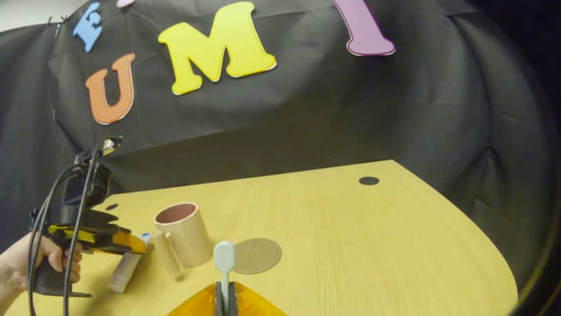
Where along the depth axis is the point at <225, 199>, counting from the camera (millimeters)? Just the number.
548
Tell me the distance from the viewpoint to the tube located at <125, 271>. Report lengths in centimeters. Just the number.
23.1
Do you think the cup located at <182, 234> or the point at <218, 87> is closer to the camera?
cup located at <182, 234>
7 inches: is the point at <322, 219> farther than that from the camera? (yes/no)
Yes.
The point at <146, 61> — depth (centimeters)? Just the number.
61.9
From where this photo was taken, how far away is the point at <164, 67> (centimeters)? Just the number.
61.6
